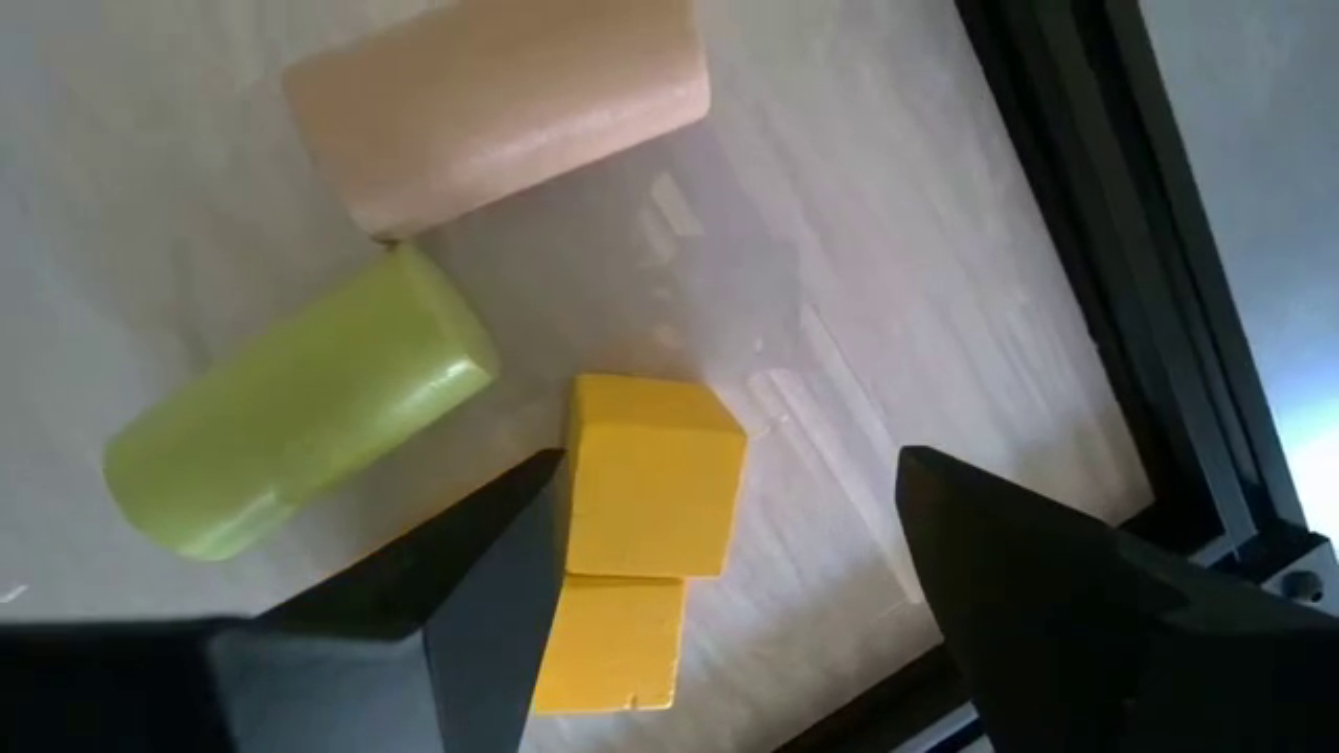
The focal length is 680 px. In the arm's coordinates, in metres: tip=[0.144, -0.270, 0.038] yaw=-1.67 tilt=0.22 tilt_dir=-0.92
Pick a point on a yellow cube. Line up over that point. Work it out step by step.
Yellow cube: at (651, 475)
Where the gripper would land: (709, 460)
Gap right in the picture ≈ -0.011 m
Gap up in the picture ≈ -0.002 m
Picture right, in the arm's axes = (cos(yaw), sin(yaw)) = (cos(-1.67), sin(-1.67)) = (-0.099, -0.995)
Picture up, in the arm's axes = (-sin(yaw), cos(yaw)) = (0.995, -0.099)
Move = gap right × picture right + gap up × picture up = -0.011 × (-0.099, -0.995) + (-0.002) × (0.995, -0.099) = (-0.001, 0.011) m
New position = tip + move = (0.144, -0.270) + (-0.001, 0.011) = (0.143, -0.259) m
Length of the move = √((-0.001)² + 0.011²) = 0.011 m
Lined up already (within 0.02 m)? 0.011 < 0.02, so yes
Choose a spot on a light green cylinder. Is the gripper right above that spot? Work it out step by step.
Light green cylinder: at (293, 436)
Where the gripper would land: (709, 460)
Gap right in the picture ≈ -0.071 m
Gap up in the picture ≈ 0.008 m
Picture right, in the arm's axes = (cos(yaw), sin(yaw)) = (cos(-1.67), sin(-1.67)) = (-0.099, -0.995)
Picture up, in the arm's axes = (-sin(yaw), cos(yaw)) = (0.995, -0.099)
Move = gap right × picture right + gap up × picture up = -0.071 × (-0.099, -0.995) + 0.008 × (0.995, -0.099) = (0.015, 0.070) m
New position = tip + move = (0.144, -0.270) + (0.015, 0.070) = (0.159, -0.200) m
Length of the move = √(0.015² + 0.070²) = 0.072 m
Lined up (within 0.02 m)? 0.072 ≥ 0.02, so no
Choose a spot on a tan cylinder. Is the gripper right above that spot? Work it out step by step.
Tan cylinder: at (492, 105)
Where the gripper would land: (709, 460)
Gap right in the picture ≈ -0.035 m
Gap up in the picture ≈ 0.060 m
Picture right, in the arm's axes = (cos(yaw), sin(yaw)) = (cos(-1.67), sin(-1.67)) = (-0.099, -0.995)
Picture up, in the arm's axes = (-sin(yaw), cos(yaw)) = (0.995, -0.099)
Move = gap right × picture right + gap up × picture up = -0.035 × (-0.099, -0.995) + 0.060 × (0.995, -0.099) = (0.063, 0.029) m
New position = tip + move = (0.144, -0.270) + (0.063, 0.029) = (0.207, -0.241) m
Length of the move = √(0.063² + 0.029²) = 0.069 m
Lined up (within 0.02 m)? 0.069 ≥ 0.02, so no
